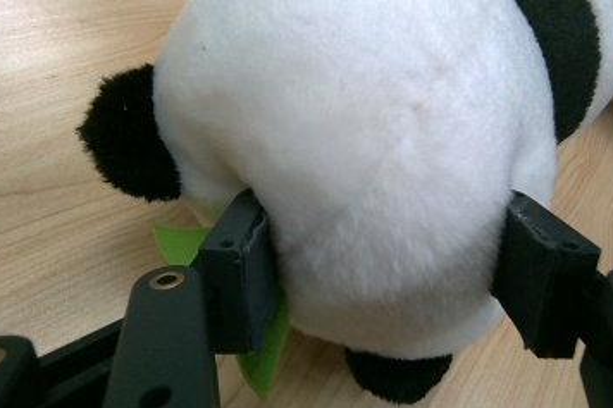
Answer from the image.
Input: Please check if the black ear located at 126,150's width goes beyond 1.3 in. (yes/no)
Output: No.
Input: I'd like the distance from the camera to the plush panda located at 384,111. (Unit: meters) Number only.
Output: 0.083
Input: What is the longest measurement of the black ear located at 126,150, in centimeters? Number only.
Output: 3.5
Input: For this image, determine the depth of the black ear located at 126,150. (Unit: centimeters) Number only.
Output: 10.8
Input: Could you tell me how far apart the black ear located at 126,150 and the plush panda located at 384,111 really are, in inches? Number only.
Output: 3.0
